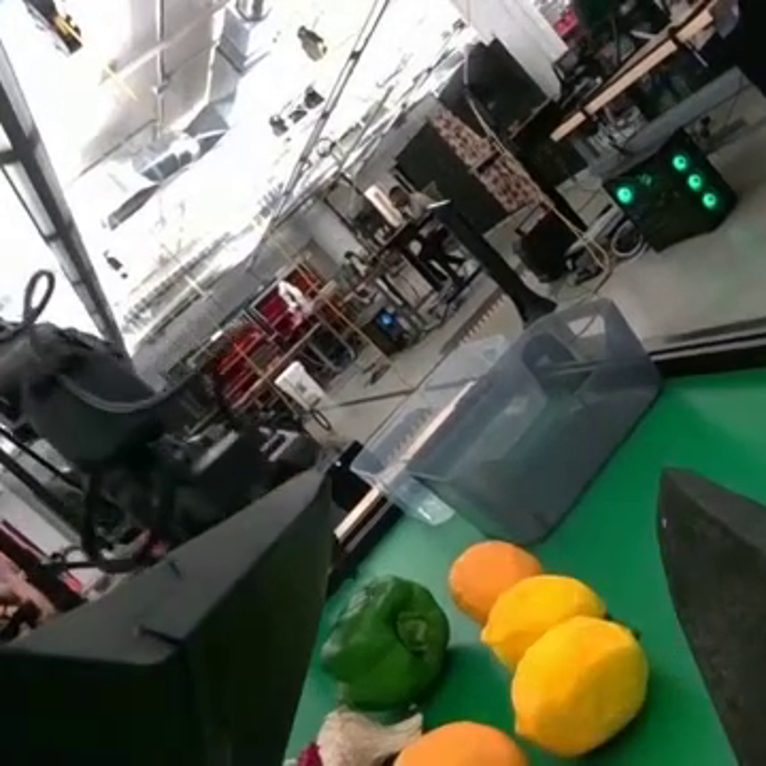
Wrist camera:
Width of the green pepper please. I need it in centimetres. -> A grasp on the green pepper requires a jaw opening of about 7.6 cm.
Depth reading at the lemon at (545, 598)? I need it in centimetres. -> Seen from the camera, the lemon at (545, 598) lies at a depth of 37.6 cm.
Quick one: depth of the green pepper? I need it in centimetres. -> The camera sees the green pepper at a depth of 45.2 cm.
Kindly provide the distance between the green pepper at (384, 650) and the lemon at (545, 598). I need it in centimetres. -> The 3D distance between the green pepper at (384, 650) and the lemon at (545, 598) comes to 13.3 cm.
